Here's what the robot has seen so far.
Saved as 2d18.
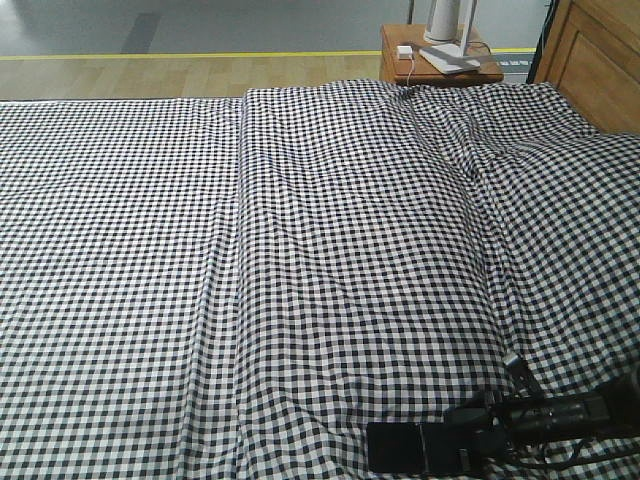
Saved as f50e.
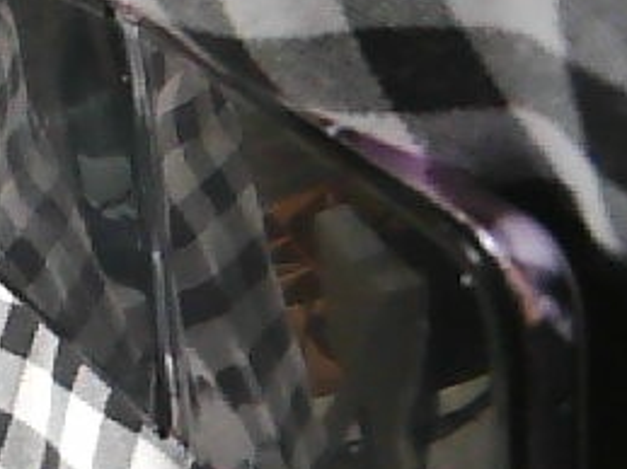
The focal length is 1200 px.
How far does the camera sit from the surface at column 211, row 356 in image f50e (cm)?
11.4

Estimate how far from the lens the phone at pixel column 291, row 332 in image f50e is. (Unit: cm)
10.2

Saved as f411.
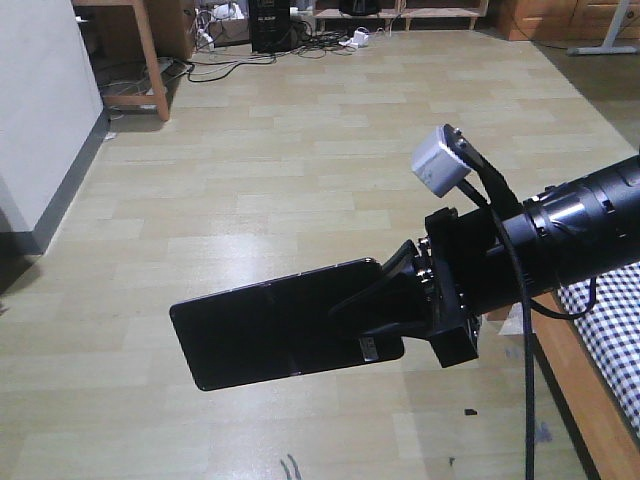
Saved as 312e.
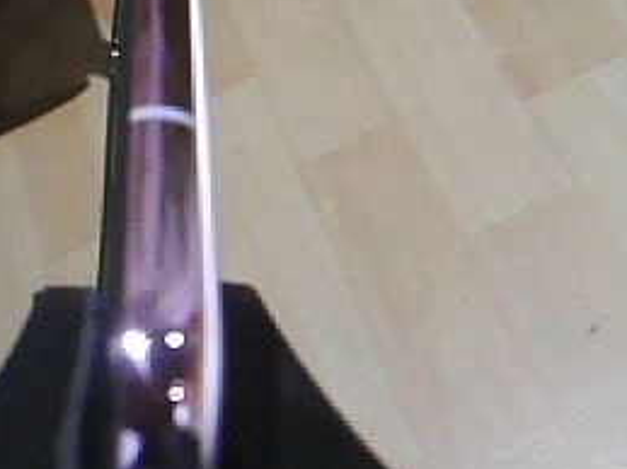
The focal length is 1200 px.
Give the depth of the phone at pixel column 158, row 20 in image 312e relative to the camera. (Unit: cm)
13.1

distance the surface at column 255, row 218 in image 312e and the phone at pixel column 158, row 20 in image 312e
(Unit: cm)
121.1

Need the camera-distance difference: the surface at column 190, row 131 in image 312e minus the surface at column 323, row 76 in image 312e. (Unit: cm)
-128.1

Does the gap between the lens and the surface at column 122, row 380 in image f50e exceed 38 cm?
no

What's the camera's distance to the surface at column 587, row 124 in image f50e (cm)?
8.0

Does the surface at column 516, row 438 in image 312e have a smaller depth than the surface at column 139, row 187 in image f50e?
no

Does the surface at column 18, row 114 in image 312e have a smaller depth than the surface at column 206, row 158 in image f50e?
no

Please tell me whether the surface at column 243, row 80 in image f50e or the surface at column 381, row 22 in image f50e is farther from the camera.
surface at column 243, row 80 in image f50e

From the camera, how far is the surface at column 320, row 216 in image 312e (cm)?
132.2

